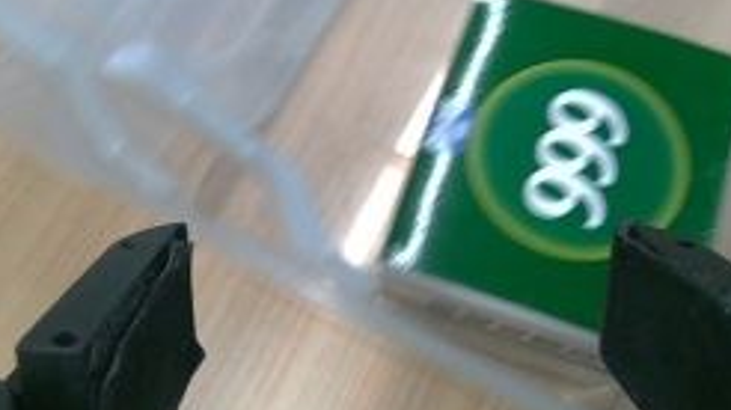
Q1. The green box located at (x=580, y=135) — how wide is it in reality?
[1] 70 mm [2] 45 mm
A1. 1

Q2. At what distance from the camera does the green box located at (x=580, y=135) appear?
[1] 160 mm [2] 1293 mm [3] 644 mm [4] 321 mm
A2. 1

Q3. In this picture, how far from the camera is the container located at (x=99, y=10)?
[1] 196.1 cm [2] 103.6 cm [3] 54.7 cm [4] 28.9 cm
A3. 4

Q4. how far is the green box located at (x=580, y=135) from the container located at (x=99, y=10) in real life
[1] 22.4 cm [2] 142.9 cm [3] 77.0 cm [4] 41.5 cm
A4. 1

